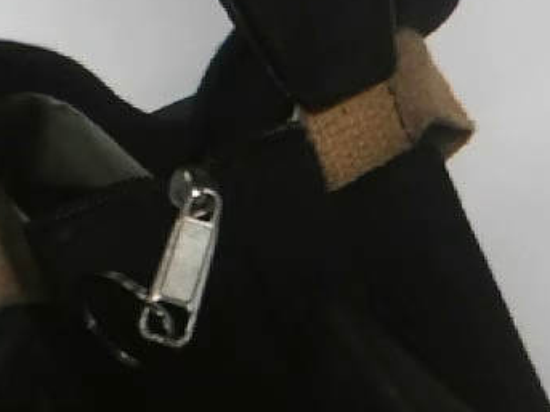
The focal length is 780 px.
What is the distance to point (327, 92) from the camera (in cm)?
11.8

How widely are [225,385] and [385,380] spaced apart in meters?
0.03

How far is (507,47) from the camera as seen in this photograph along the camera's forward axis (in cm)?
38.8

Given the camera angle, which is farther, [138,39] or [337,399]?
[138,39]

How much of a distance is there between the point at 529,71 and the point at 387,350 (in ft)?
1.02

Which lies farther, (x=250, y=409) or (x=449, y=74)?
(x=449, y=74)

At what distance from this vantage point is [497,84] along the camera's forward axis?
382 millimetres

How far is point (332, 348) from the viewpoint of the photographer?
0.11 meters

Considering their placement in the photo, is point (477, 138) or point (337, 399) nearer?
point (337, 399)

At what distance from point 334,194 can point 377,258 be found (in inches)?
0.45

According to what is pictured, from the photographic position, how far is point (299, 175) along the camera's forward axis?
11.8 centimetres

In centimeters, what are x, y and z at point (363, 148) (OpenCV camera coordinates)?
(1.3, -0.9, 12.0)

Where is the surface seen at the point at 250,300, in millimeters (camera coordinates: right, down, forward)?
(-4, 14, 115)

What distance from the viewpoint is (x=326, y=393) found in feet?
0.37

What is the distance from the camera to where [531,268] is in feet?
1.19

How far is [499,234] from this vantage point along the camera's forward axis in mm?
364

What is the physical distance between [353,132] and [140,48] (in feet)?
0.83

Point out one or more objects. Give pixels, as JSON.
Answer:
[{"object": "zipper", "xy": [185, 262]}]
